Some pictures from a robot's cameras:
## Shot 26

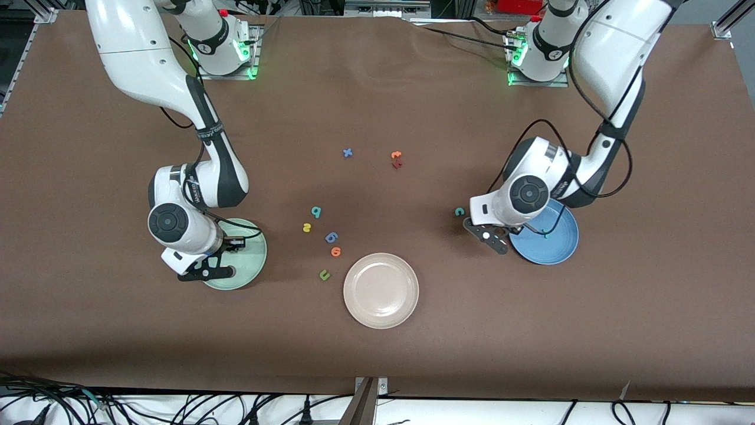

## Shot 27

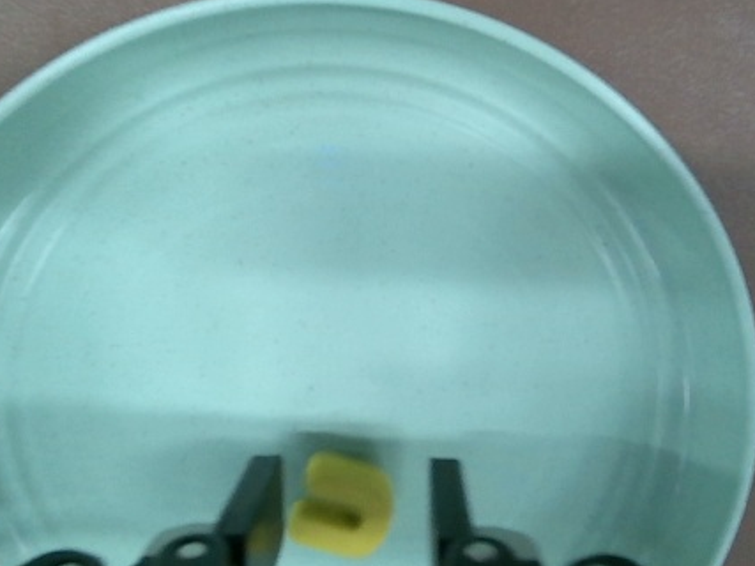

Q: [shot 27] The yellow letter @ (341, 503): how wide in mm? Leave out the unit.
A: 22
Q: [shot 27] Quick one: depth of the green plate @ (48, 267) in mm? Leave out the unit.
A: 154
